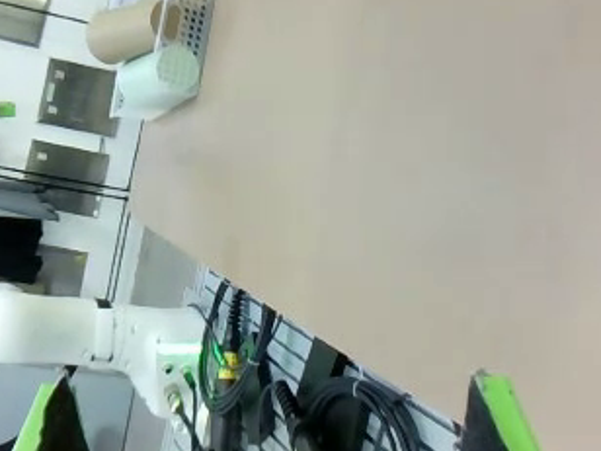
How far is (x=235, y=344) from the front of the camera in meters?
1.029

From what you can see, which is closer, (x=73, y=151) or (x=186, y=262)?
(x=186, y=262)

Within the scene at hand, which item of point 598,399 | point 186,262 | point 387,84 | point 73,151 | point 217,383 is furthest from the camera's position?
point 73,151

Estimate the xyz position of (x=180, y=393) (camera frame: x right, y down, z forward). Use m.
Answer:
(-0.188, 0.267, 1.096)

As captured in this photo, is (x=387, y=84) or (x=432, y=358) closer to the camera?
(x=432, y=358)

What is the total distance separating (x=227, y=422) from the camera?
3.217 feet

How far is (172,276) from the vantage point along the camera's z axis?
146.89 inches

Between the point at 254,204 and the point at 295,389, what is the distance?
0.271m

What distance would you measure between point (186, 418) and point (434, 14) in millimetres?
779

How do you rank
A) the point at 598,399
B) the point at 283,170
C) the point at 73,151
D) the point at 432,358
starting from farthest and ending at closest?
the point at 73,151
the point at 283,170
the point at 432,358
the point at 598,399

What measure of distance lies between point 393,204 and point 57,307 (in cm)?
70.1

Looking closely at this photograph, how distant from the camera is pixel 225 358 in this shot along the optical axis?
1.027 metres

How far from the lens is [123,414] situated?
4150 millimetres

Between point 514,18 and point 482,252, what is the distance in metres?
0.139

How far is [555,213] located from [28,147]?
4.117 meters

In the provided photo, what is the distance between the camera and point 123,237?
4352 millimetres

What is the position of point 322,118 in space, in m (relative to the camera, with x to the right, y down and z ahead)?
(0.020, -0.092, 0.608)

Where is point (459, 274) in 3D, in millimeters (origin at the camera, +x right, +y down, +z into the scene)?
(94, 29, 414)

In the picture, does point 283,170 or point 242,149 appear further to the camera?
point 242,149

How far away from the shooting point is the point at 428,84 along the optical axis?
0.471 m

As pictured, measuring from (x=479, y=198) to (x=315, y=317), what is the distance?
0.662 feet

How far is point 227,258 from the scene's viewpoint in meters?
0.755

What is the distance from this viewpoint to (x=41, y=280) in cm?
418.4
